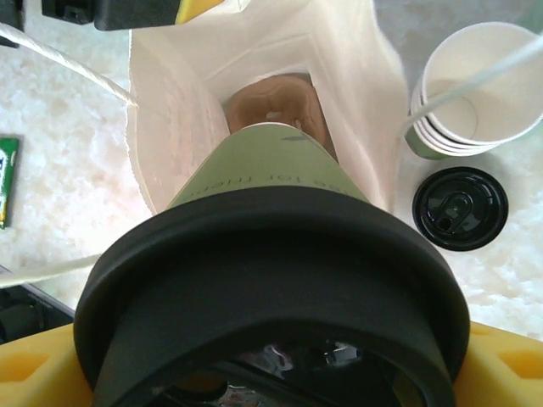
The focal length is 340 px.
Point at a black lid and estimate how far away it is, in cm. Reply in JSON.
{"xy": [461, 207], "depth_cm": 36.2}
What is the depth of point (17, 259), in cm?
50.6
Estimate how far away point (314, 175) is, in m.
0.081
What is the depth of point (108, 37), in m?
0.480
